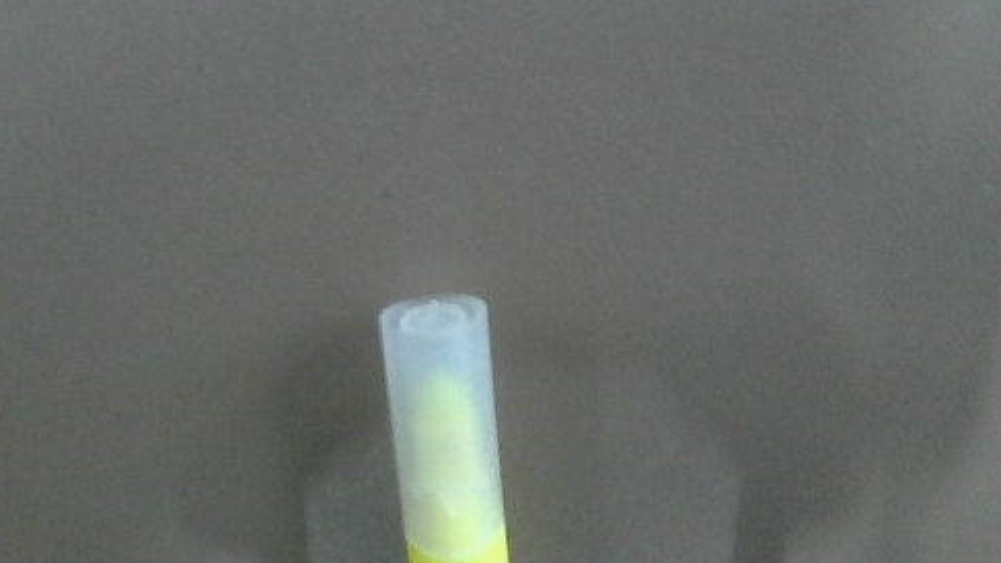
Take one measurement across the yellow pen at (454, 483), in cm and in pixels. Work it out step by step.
Actual size ≈ 1.6 cm
Edge pixels: (399, 489), (499, 479)
Size in the image = √((499 - 399)² + (489 - 479)²) = 100 px
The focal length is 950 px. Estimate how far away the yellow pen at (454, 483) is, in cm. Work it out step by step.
Distance from the camera = focal length × actual size / size in the image = 950 × 1.6 / 100 = 15.2 cm
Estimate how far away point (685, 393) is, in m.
0.15
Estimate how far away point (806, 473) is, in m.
0.16
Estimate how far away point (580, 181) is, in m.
0.14
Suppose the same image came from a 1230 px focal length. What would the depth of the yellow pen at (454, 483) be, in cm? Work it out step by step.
Distance from the camera = focal length × actual size / size in the image = 1230 × 1.6 / 100 = 19.7 cm
